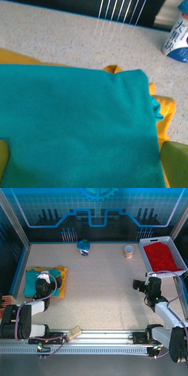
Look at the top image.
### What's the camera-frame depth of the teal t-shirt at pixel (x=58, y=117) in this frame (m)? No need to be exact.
It's roughly 0.10 meters from the lens.

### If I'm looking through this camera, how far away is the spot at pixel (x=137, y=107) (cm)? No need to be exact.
It's 10 centimeters away.

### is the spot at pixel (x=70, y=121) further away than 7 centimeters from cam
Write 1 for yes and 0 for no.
1

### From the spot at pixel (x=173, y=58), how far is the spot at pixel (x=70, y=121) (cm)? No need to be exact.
33 centimeters

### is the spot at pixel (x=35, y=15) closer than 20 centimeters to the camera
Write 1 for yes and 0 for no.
0

